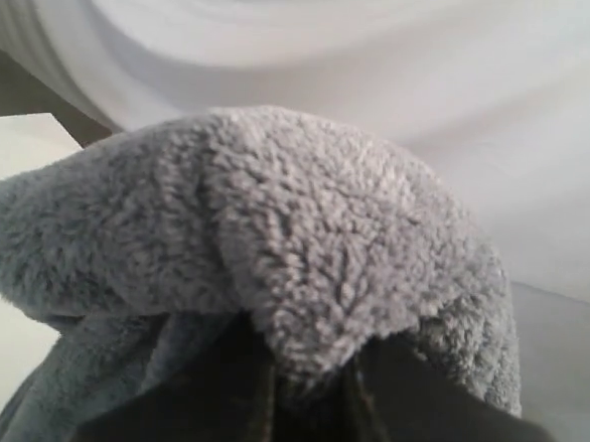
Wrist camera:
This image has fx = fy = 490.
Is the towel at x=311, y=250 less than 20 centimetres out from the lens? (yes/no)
yes
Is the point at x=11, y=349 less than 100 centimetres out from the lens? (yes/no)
yes
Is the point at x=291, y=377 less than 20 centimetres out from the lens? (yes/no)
yes
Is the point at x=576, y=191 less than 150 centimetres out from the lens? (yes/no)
yes
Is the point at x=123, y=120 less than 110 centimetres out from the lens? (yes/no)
no
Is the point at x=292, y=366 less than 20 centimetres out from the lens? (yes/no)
yes
